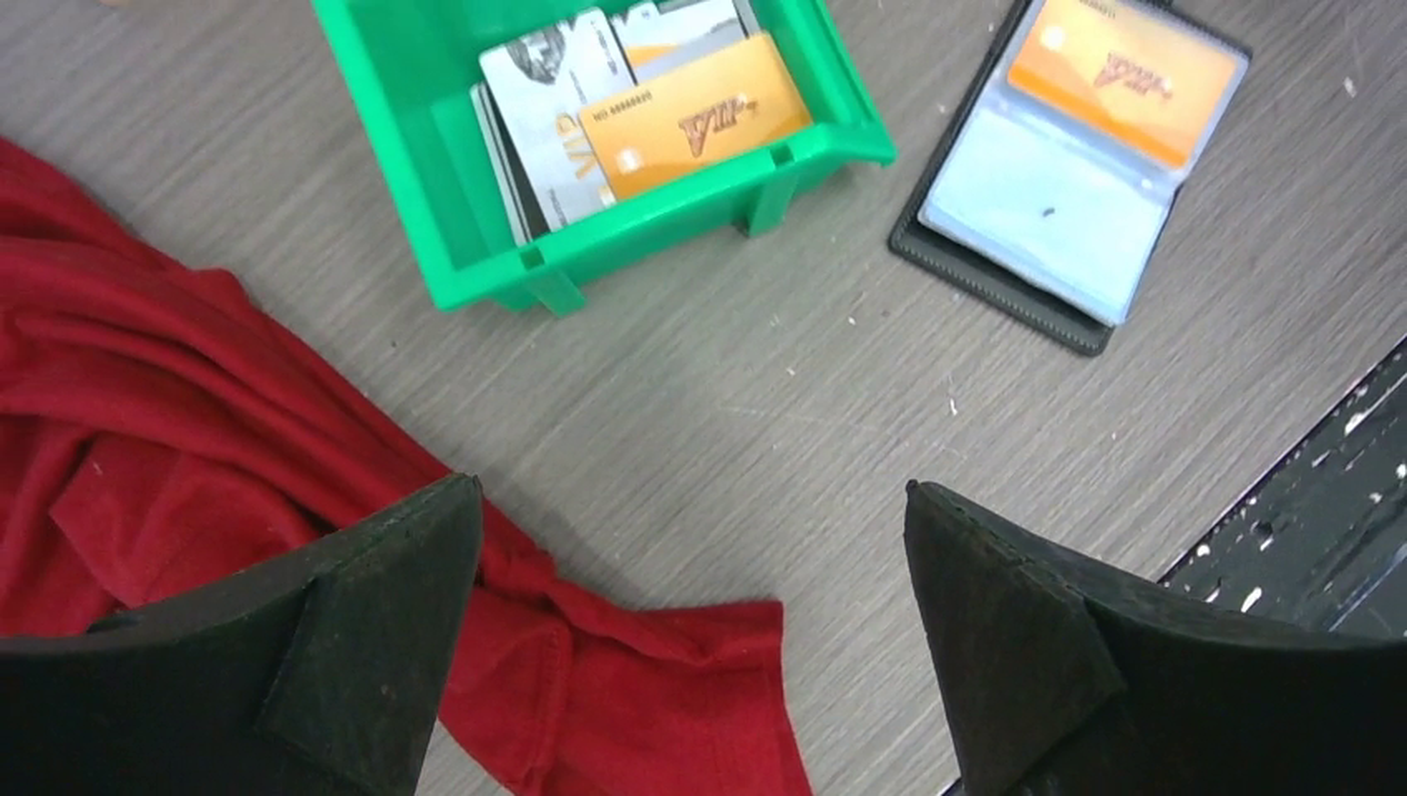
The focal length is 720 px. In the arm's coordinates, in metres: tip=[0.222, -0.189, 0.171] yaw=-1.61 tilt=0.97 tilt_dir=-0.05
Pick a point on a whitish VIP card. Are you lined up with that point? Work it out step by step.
Whitish VIP card: pixel (555, 70)
Spot straight below the gripper: (693, 479)
Offset right in the picture ≈ -0.055 m
Offset up in the picture ≈ 0.164 m
Picture right, in the arm's axes = (cos(yaw), sin(yaw)) = (cos(-1.61), sin(-1.61)) = (-0.039, -0.999)
Picture up, in the arm's axes = (-sin(yaw), cos(yaw)) = (0.999, -0.039)
Move = offset right × picture right + offset up × picture up = -0.055 × (-0.039, -0.999) + 0.164 × (0.999, -0.039) = (0.166, 0.049) m
Target = tip + move = (0.222, -0.189) + (0.166, 0.049) = (0.388, -0.140) m
Length of the move = √(0.166² + 0.049²) = 0.173 m
Lined up (within 0.02 m)? 0.173 ≥ 0.02, so no
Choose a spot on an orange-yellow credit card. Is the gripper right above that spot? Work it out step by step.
Orange-yellow credit card: pixel (720, 106)
Spot straight below the gripper: (693, 479)
Offset right in the picture ≈ 0.011 m
Offset up in the picture ≈ 0.150 m
Picture right, in the arm's axes = (cos(yaw), sin(yaw)) = (cos(-1.61), sin(-1.61)) = (-0.039, -0.999)
Picture up, in the arm's axes = (-sin(yaw), cos(yaw)) = (0.999, -0.039)
Move = offset right × picture right + offset up × picture up = 0.011 × (-0.039, -0.999) + 0.150 × (0.999, -0.039) = (0.149, -0.017) m
Target = tip + move = (0.222, -0.189) + (0.149, -0.017) = (0.371, -0.206) m
Length of the move = √(0.149² + (-0.017)²) = 0.150 m
Lined up (within 0.02 m)? 0.150 ≥ 0.02, so no
